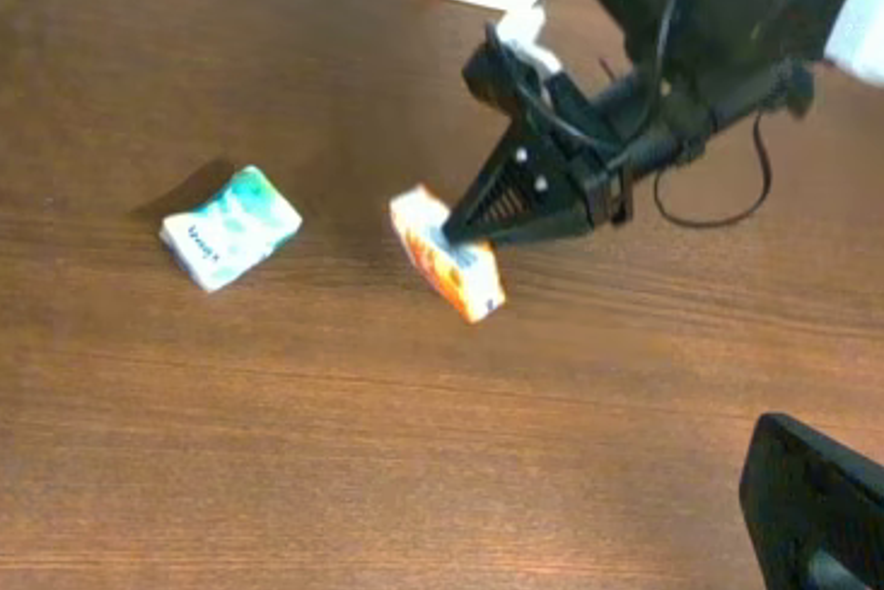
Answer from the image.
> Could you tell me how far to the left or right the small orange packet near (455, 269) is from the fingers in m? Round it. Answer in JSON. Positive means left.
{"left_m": -0.05}
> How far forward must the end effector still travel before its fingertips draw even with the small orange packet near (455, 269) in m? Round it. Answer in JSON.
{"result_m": 0.32}
